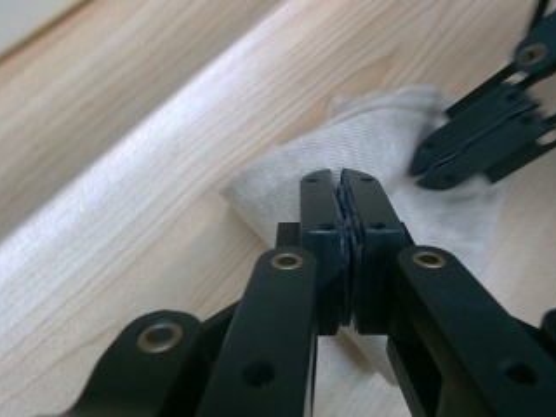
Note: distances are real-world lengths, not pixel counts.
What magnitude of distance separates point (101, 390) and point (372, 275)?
0.052 m

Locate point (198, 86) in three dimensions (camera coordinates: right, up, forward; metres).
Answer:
(-0.029, 0.045, 0.141)

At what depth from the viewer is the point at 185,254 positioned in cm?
12.8

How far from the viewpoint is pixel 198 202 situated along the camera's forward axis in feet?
0.435

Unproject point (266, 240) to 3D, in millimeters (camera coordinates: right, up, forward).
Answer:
(-3, -10, 115)

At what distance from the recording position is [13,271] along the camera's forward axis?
0.120 metres

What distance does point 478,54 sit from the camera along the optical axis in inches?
6.53

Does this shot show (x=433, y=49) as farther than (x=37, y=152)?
Yes

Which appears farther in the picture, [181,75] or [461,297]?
[181,75]

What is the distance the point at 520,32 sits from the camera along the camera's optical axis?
173 mm

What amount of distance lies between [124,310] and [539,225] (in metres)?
0.166

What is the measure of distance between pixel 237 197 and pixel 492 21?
0.508ft

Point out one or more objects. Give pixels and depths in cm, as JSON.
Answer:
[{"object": "cloth", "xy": [376, 131], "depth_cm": 10.9}]

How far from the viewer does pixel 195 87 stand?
14.1cm

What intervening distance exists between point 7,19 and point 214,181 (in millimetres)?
76

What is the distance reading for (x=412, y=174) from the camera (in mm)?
112

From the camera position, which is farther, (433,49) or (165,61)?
(433,49)

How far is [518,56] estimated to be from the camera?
9.7 centimetres
